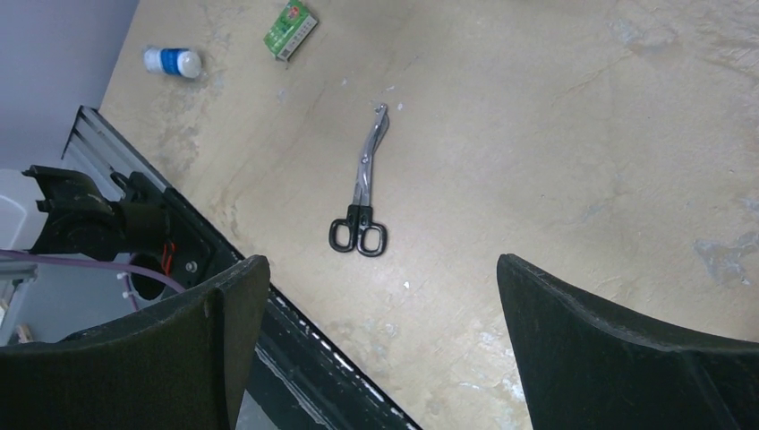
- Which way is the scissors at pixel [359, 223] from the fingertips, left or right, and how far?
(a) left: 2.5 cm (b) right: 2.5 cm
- a
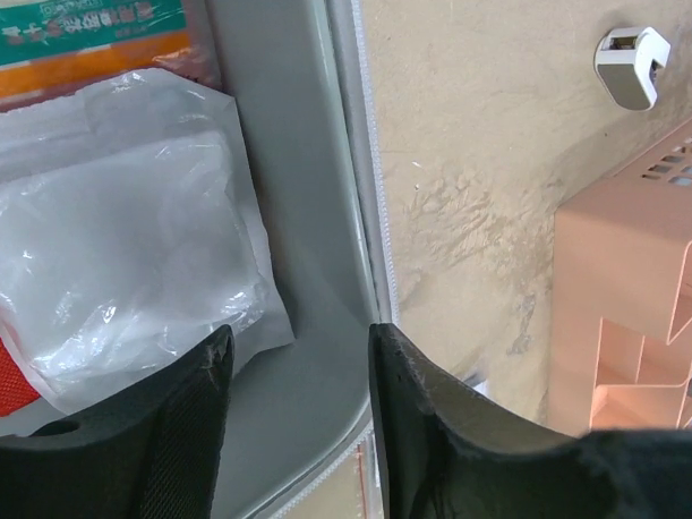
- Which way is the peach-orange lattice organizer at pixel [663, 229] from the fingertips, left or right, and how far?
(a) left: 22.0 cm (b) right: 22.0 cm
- b
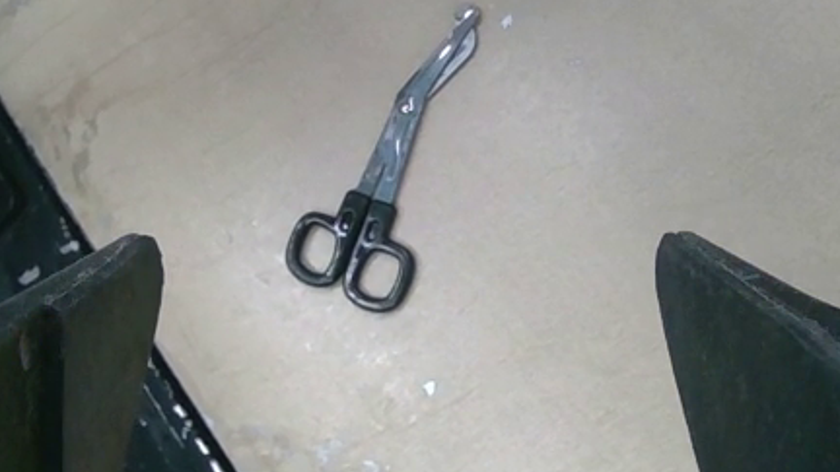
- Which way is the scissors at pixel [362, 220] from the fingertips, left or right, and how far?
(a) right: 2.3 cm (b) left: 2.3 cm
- b
